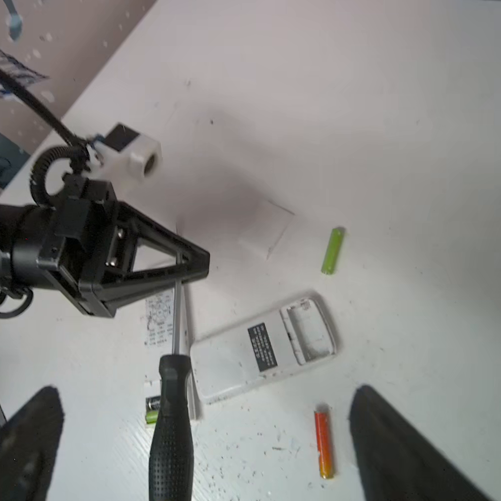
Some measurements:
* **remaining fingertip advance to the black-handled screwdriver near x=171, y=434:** 5.3 cm.
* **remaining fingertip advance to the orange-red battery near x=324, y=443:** 9.6 cm.
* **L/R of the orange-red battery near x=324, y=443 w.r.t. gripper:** Right.
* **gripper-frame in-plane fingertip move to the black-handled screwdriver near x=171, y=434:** Left: 1.8 cm, then down: 10.1 cm.
